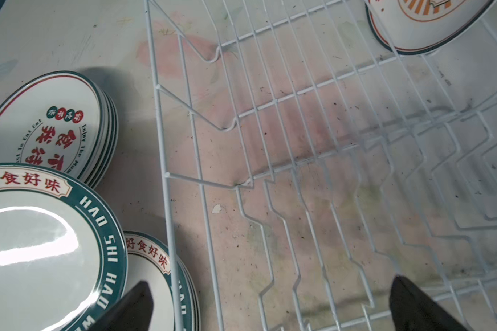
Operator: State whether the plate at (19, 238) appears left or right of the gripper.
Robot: For the plate at (19, 238), it's left.
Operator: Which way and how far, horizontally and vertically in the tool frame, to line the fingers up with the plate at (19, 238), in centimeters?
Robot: In the end effector's frame, pointing the fingers straight at the plate at (19, 238) calls for a shift of 21.8 cm to the left and 7.4 cm down.
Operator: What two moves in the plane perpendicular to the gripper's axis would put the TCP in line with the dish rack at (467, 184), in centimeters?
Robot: Move 21.1 cm to the right and 5.6 cm down.
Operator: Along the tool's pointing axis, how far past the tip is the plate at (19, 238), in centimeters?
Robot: I'd say 10.1 cm.
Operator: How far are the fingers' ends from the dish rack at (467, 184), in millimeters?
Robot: I'd put it at 266 mm.
